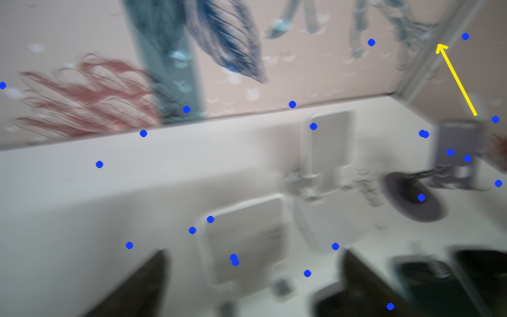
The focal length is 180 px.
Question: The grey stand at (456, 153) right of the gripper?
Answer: yep

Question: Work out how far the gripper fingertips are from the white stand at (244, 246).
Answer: Around 4.0 cm to the white stand at (244, 246).

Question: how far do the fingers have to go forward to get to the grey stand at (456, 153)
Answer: Approximately 13.6 cm.

